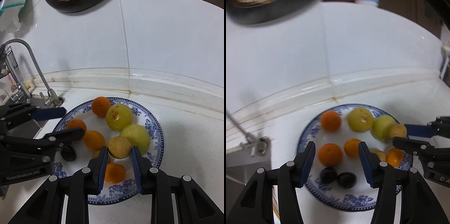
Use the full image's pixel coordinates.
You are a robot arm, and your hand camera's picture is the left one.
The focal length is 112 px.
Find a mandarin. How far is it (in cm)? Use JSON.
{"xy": [101, 106], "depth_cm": 21.1}
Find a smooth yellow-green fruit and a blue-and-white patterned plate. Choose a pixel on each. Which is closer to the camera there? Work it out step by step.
Smooth yellow-green fruit: at (135, 137), depth ≈ 14.4 cm
Blue-and-white patterned plate: at (156, 128), depth ≈ 18.3 cm
Comparison: 14.4 < 18.3
Closer to the camera: smooth yellow-green fruit
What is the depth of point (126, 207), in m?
0.115
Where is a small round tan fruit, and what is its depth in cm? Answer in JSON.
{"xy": [119, 147], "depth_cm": 11.3}
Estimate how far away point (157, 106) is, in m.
0.235
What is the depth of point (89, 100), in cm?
28.0
